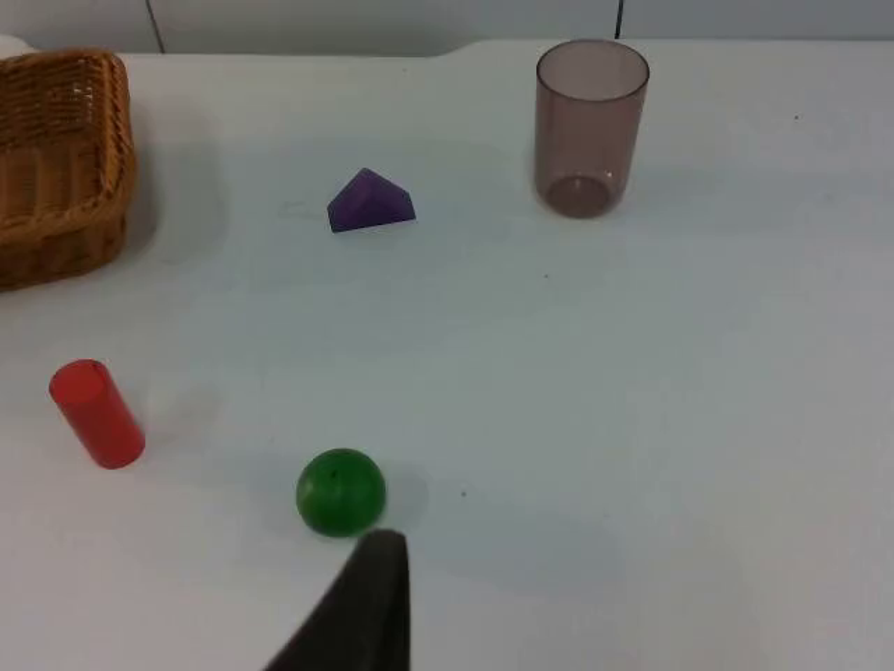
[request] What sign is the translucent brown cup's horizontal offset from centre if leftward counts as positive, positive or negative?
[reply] negative
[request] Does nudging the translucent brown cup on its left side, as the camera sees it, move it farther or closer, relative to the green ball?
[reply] farther
